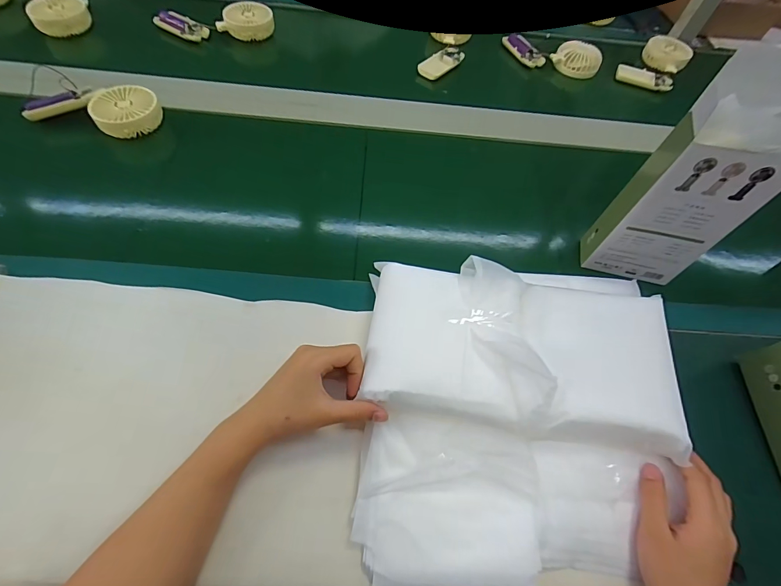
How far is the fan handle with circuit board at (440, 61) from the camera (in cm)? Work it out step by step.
Edge pixels: (421, 76), (460, 50)
True span: about 9.0 cm
Span in the image = sqrt((460 - 421)^2 + (76 - 50)^2) = 47 px
Focal length: about 380 px
Distance from the camera = focal length * true span / span in the image = 380 * 9.0 / 47 = 72.8 cm
